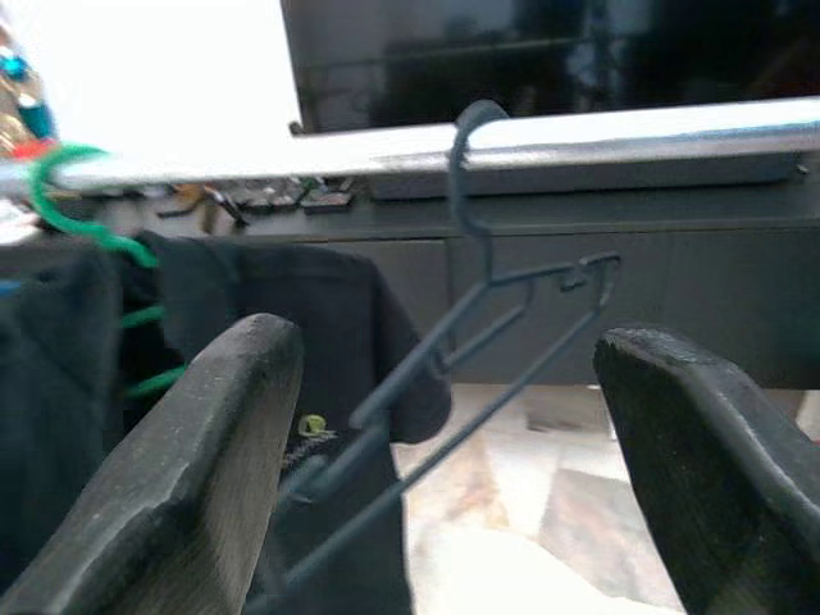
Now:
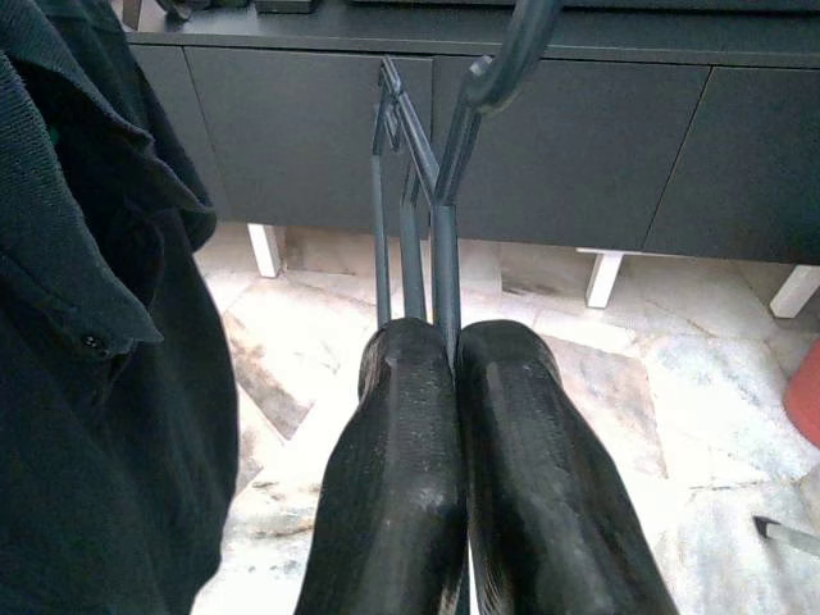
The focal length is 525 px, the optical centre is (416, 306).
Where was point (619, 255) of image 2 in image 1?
hidden
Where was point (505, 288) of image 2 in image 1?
[529, 427]
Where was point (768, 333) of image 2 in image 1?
hidden
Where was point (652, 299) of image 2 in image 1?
hidden
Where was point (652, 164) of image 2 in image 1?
[642, 310]
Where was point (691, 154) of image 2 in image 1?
[673, 300]
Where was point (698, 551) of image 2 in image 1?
out of view
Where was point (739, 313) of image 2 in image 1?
hidden
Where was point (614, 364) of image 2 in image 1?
hidden
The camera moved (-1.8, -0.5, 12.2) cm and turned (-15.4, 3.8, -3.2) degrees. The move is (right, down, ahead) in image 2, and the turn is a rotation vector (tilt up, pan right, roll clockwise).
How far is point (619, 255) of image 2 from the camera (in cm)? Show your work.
Match in image 1: hidden, so can't triangulate
Estimated depth ≈ 99.3 cm
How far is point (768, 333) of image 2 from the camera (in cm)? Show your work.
Match in image 1: hidden, so can't triangulate
Estimated depth ≈ 105.2 cm
